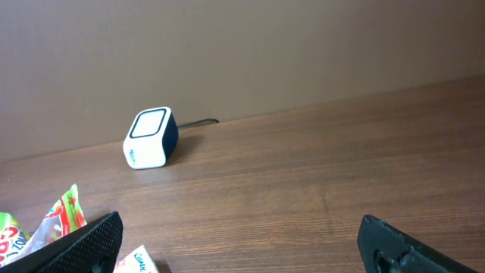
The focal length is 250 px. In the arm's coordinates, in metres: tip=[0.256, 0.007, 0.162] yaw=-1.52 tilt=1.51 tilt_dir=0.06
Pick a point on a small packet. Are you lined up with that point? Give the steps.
Small packet: pixel (14, 237)
Going straight down, the gripper lands: below the image
Gap right in the image ≈ -0.339 m
Gap up in the image ≈ 0.155 m
Image right, in the arm's axes = (cos(yaw), sin(yaw)) = (cos(-1.52), sin(-1.52)) = (0.051, -0.999)
Image up, in the arm's axes = (-sin(yaw), cos(yaw)) = (0.999, 0.051)
Move = gap right × image right + gap up × image up = -0.339 × (0.051, -0.999) + 0.155 × (0.999, 0.051) = (0.138, 0.347) m
Goal = tip + move = (0.256, 0.007) + (0.138, 0.347) = (0.394, 0.354) m
Distance to move = √(0.138² + 0.347²) = 0.373 m
Lined up (within 0.02 m)? 0.373 ≥ 0.02, so no
